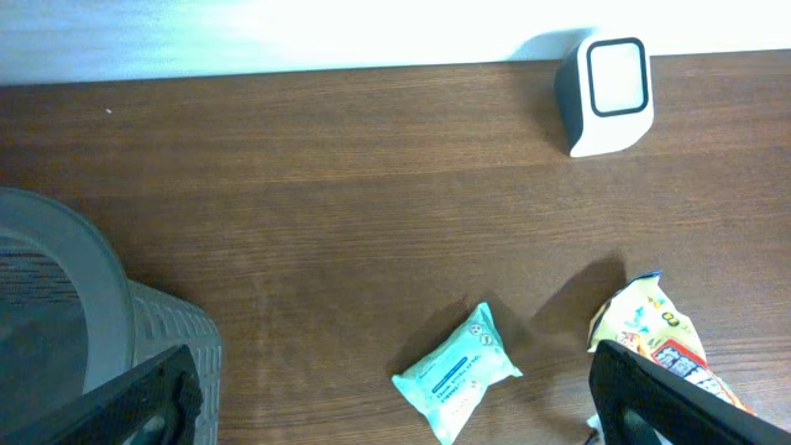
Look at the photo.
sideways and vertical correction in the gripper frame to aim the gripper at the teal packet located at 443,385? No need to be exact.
5 cm right, 26 cm down
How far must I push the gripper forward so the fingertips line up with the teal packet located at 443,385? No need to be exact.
23 cm
